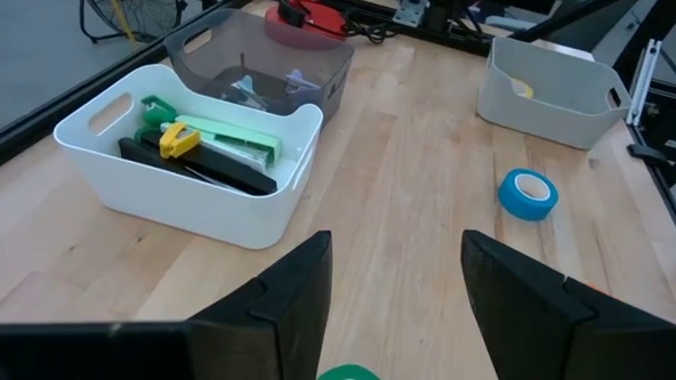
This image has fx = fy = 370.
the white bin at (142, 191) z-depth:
12.0 inches
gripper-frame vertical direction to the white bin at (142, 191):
Down
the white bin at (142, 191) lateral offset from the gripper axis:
Left: 7.6 inches
